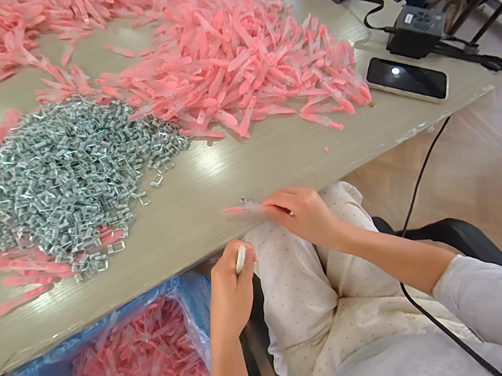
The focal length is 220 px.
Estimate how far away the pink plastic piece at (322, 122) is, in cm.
39.0
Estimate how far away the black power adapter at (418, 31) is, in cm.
42.6
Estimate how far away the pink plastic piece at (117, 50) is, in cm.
47.5
